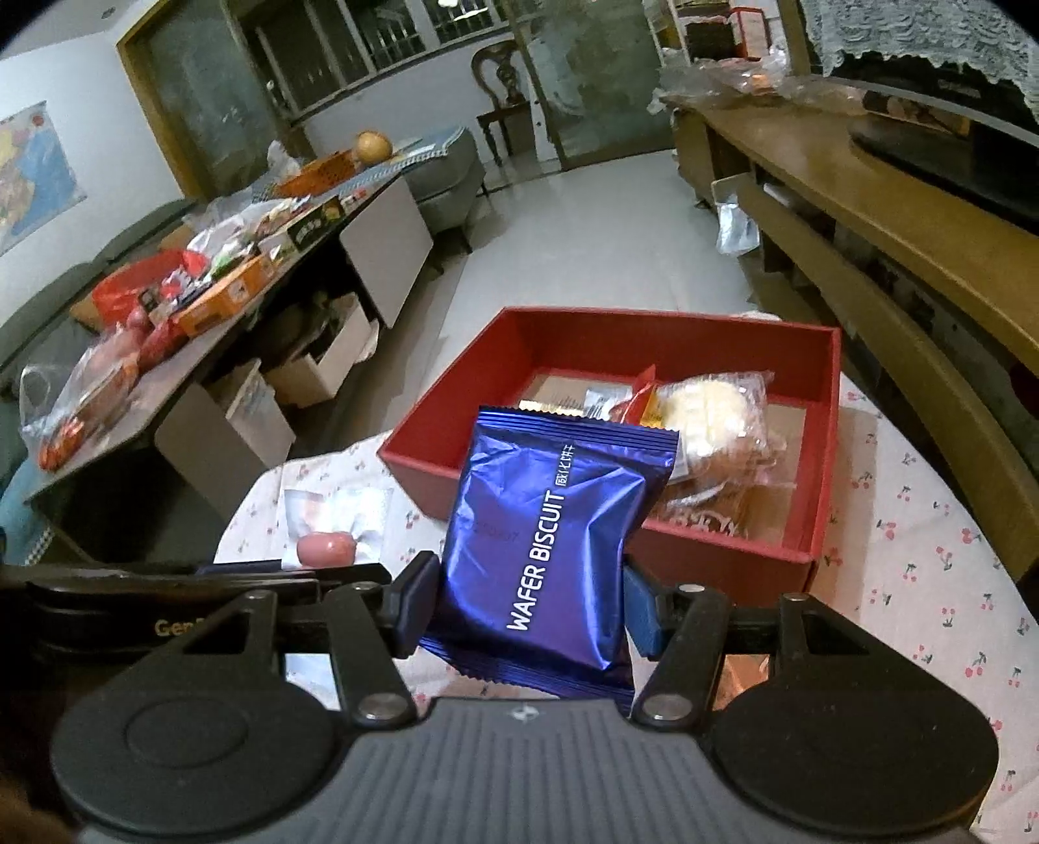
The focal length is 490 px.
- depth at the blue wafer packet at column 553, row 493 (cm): 14.9
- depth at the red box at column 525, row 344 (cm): 43.8
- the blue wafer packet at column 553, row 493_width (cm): 5.4
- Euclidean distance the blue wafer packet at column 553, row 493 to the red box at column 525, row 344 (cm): 31.0
